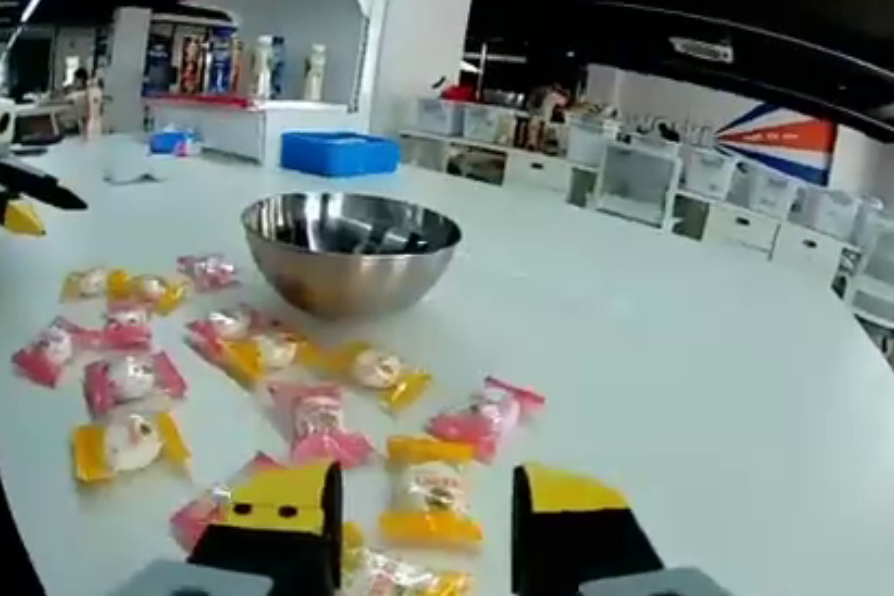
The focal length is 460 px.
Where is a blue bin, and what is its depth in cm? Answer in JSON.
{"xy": [340, 155], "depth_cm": 106.3}
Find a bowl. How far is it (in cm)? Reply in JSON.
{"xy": [344, 255], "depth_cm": 32.6}
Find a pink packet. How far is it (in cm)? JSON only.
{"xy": [499, 405], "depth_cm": 29.8}
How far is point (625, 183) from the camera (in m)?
2.253
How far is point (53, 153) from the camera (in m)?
1.082
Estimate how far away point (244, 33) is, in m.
1.440
